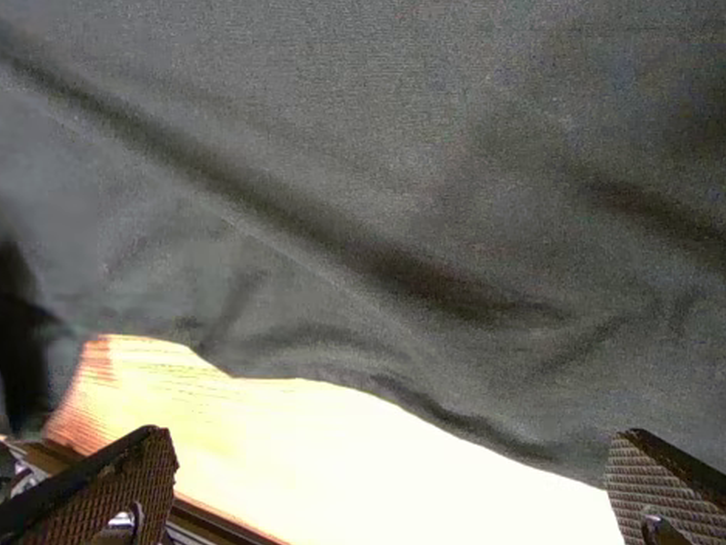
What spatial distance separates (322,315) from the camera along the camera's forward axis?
0.721 ft

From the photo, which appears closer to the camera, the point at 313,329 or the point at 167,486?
the point at 167,486

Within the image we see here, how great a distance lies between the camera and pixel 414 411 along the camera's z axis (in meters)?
0.22

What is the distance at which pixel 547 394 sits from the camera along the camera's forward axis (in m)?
0.18

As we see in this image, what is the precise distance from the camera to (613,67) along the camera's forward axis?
120mm

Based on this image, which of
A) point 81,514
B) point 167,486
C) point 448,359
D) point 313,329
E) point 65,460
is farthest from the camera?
point 65,460

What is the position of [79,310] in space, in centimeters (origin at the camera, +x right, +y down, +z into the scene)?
(-18.6, 2.5, 34.0)

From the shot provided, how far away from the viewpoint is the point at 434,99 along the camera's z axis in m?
0.15

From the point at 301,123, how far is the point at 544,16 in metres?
0.09

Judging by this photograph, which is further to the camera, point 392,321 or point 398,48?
point 392,321

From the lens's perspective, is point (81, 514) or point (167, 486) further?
point (167, 486)

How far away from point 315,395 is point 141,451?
171 mm

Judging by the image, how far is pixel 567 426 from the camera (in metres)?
0.18

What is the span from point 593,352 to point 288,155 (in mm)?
126

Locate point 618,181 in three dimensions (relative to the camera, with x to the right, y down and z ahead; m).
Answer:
(0.070, -0.025, 0.132)

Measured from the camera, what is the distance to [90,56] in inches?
8.33

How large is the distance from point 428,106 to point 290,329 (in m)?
0.13

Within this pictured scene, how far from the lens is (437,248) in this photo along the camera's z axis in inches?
6.81

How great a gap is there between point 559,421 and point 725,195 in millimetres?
99

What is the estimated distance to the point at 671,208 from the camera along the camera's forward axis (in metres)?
0.13

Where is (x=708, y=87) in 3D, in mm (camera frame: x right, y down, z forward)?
(81, -43, 112)

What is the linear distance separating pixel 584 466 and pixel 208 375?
0.678 feet

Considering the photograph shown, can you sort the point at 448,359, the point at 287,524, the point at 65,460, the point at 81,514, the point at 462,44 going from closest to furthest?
the point at 81,514
the point at 462,44
the point at 448,359
the point at 287,524
the point at 65,460
